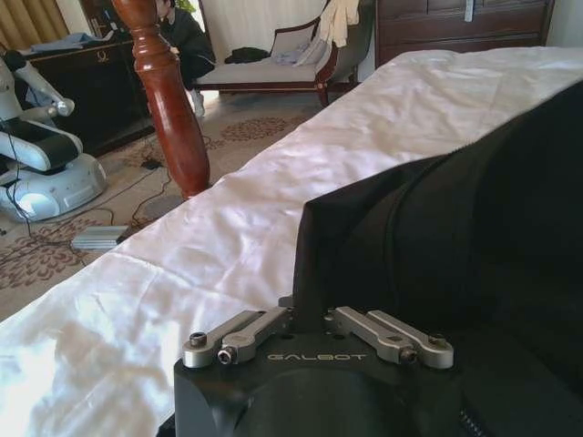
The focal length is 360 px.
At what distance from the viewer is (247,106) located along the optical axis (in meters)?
3.752

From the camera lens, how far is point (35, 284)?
1569 mm

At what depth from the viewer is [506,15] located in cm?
237.4

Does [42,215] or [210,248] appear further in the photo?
[42,215]

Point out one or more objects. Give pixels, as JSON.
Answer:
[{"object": "jacket", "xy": [455, 228]}]

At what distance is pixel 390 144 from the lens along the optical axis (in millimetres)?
686

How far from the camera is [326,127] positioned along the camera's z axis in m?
0.826

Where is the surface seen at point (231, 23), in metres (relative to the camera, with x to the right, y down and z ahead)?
(-0.621, -2.228, 3.991)

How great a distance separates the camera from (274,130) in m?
2.925

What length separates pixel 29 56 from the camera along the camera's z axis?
247.2 centimetres

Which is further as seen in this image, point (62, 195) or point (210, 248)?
point (62, 195)

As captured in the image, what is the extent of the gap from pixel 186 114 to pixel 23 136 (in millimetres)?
1843

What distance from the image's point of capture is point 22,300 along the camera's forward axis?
148.2cm

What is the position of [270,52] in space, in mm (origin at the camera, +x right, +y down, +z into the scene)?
(-185, -1844, 3884)

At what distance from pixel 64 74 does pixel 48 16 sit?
221.5 cm

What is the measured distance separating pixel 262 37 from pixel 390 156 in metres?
3.787

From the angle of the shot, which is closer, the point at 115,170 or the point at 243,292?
the point at 243,292

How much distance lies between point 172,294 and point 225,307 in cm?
6.9
